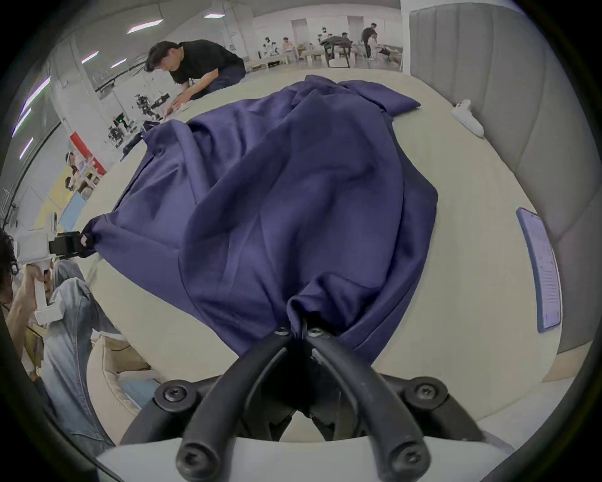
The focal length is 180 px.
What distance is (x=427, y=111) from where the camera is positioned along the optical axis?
0.268 meters

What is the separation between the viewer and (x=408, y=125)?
23.9cm

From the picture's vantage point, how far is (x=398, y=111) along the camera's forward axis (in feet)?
0.807

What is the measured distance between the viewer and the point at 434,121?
244 millimetres

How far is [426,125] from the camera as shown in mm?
236

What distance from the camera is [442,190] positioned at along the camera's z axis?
0.170 m

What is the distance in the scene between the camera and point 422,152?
201mm
